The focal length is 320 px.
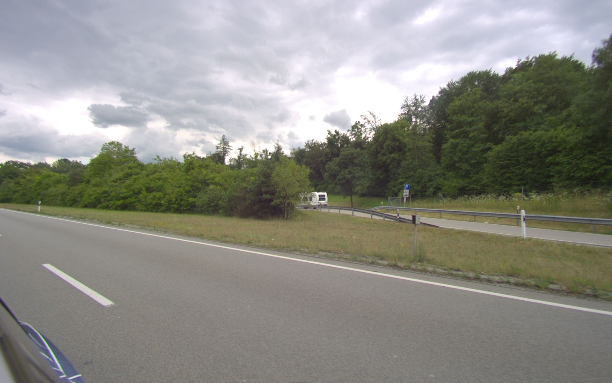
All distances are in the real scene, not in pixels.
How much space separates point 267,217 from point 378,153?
38.8m

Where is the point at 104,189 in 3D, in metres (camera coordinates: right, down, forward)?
(-29.46, -0.14, 47.58)

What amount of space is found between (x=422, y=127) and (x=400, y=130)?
7.86 meters

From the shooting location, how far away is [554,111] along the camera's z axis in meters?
37.4

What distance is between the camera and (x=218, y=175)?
33.0 metres

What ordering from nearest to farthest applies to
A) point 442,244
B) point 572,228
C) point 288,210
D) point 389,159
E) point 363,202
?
point 442,244 < point 572,228 < point 288,210 < point 389,159 < point 363,202

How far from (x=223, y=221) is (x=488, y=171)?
35.4 metres

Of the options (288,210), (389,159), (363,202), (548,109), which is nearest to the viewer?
(288,210)

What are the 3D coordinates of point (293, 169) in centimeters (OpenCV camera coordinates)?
(-64, -167, 2593)

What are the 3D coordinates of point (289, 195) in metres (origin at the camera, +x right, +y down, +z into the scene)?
(-0.91, 0.35, 23.78)

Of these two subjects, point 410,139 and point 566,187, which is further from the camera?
point 410,139

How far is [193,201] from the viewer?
3203 cm

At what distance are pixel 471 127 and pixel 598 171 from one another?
23.1m

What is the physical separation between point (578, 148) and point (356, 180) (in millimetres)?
29568

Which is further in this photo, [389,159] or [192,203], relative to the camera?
[389,159]

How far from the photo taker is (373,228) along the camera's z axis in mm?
18333

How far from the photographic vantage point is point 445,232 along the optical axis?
15.0 meters

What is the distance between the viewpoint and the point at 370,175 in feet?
183

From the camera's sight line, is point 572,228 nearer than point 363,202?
Yes

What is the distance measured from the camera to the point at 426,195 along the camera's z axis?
46312 mm

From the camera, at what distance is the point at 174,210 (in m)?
34.9

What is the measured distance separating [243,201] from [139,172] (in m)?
26.7

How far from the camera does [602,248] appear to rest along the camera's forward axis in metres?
9.53
